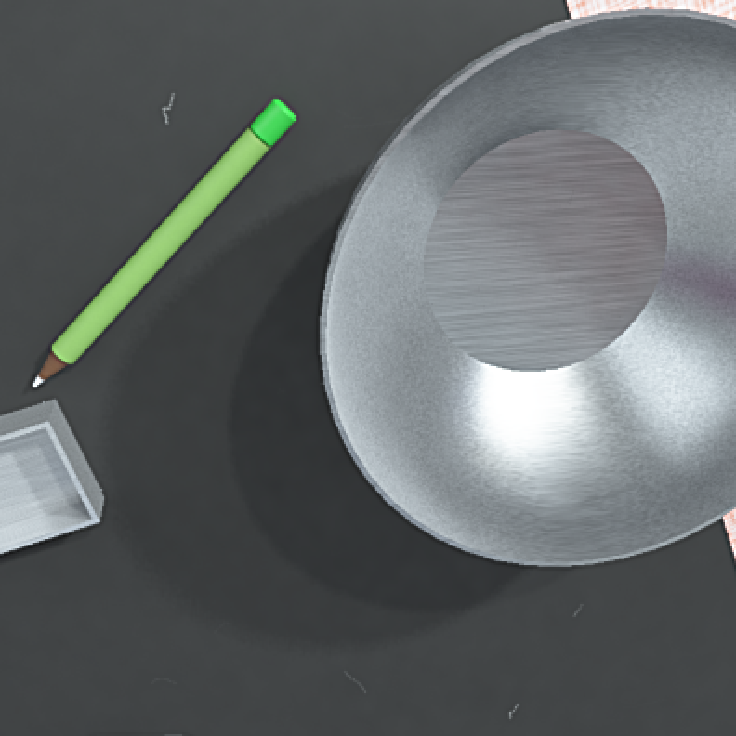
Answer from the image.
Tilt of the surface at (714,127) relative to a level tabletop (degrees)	50
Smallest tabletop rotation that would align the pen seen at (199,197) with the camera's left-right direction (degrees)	45
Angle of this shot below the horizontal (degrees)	63
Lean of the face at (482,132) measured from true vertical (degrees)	47
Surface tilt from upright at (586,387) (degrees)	48
